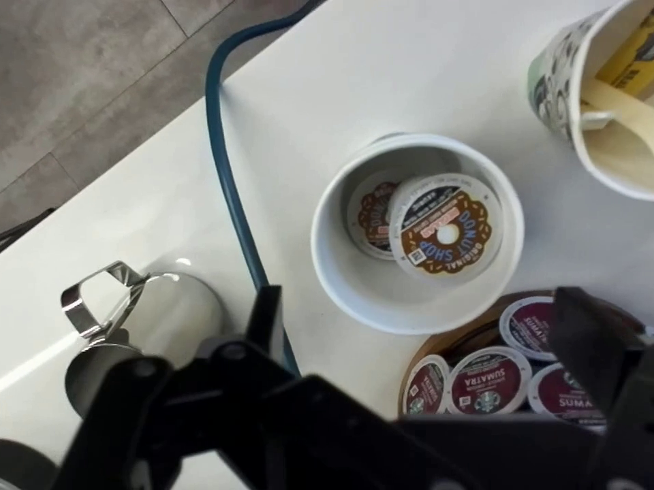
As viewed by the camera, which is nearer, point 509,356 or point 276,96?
point 509,356

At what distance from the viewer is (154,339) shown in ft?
0.95

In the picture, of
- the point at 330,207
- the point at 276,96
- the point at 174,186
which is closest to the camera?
the point at 330,207

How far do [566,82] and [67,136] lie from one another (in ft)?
4.22

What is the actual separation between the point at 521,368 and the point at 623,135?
0.415 ft

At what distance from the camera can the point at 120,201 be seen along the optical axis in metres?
0.35

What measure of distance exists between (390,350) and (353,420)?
0.29 m

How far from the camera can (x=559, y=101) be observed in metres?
0.23

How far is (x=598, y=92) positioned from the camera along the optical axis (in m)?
0.24

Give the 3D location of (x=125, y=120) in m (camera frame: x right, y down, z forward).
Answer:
(-0.490, -0.304, 1.211)

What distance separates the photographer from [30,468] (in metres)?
0.41

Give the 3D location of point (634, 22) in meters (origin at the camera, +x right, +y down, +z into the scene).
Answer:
(0.128, -0.092, 0.210)

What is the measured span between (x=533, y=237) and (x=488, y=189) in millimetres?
134

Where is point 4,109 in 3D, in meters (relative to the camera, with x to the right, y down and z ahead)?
(-0.798, -0.335, 1.228)

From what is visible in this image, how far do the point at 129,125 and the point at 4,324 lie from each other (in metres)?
0.92

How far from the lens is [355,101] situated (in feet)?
1.02

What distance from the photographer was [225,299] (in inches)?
14.36

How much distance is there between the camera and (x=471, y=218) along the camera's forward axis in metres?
0.22

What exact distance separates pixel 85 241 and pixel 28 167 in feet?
3.64

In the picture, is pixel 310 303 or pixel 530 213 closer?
pixel 530 213

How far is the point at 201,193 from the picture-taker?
0.34 m

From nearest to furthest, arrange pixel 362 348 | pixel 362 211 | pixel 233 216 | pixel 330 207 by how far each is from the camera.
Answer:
1. pixel 330 207
2. pixel 362 211
3. pixel 233 216
4. pixel 362 348

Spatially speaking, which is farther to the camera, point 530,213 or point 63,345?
point 63,345
